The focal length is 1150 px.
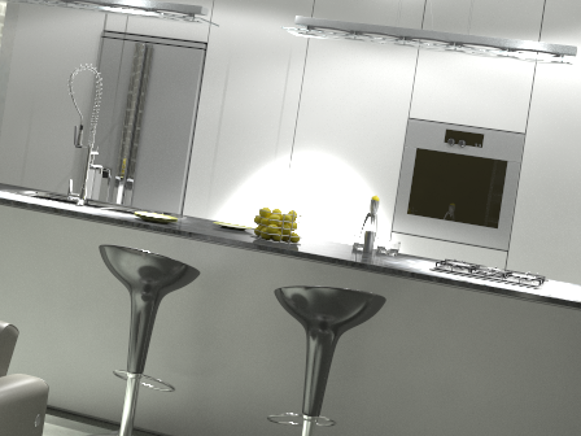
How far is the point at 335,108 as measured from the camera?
23.5 ft

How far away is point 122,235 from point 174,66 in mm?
2182

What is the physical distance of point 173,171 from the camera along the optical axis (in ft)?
24.4

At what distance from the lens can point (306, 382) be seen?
477cm

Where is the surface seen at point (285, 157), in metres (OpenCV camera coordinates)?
(-0.03, -0.38, 7.27)

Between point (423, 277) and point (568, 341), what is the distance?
0.66 meters

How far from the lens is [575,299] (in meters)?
5.03

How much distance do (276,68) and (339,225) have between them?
42.1 inches

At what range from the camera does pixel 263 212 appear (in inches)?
221

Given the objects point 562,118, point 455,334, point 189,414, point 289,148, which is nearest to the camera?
point 455,334

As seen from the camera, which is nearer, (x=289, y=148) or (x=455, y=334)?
(x=455, y=334)

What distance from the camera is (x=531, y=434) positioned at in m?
5.01

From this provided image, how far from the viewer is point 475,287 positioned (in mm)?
5058

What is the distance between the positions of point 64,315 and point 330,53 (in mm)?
2552

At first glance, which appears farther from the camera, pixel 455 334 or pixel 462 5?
pixel 462 5

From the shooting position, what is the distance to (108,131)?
757 cm

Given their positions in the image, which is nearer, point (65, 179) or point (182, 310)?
point (182, 310)

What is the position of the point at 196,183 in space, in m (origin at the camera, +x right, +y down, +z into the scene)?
(-0.61, -0.22, 7.44)

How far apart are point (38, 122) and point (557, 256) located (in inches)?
138

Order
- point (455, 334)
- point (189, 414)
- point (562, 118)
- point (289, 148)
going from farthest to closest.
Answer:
point (289, 148), point (562, 118), point (189, 414), point (455, 334)

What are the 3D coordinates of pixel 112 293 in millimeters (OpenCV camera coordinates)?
(-861, 365, 5547)

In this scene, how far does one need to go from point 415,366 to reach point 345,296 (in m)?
0.76

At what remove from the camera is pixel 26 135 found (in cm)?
779
